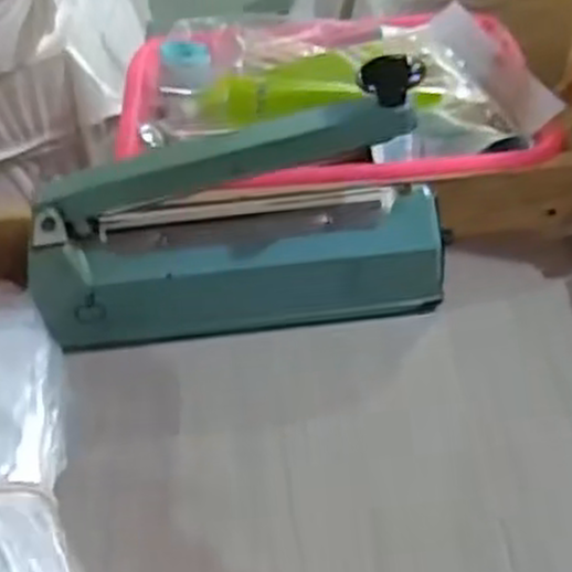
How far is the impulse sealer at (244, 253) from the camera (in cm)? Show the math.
Opposite edges: (27, 253), (435, 200)
Actual size ~ 29.1 cm
Size in the image = sqrt((435 - 27)**2 + (253 - 200)**2) = 411 px
Focal length ~ 890 px
Distance = focal length * actual size / size in the image = 890 * 29.1 / 411 = 63.0 cm
